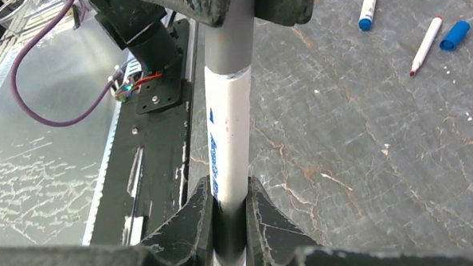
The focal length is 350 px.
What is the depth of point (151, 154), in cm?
43.4
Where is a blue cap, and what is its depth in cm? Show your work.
Location: (456, 34)
Opposite edges: (444, 50), (466, 22)
Span in pixels = sqrt((466 - 444)**2 + (50 - 22)**2) = 36 px
Physical span ~ 3.5 cm
Depth = focal length * physical span / span in pixels = 350 * 3.5 / 36 = 34.0 cm
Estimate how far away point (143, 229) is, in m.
0.376
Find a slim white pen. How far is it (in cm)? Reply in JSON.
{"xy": [435, 25], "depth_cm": 37.2}
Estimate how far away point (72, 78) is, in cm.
63.0
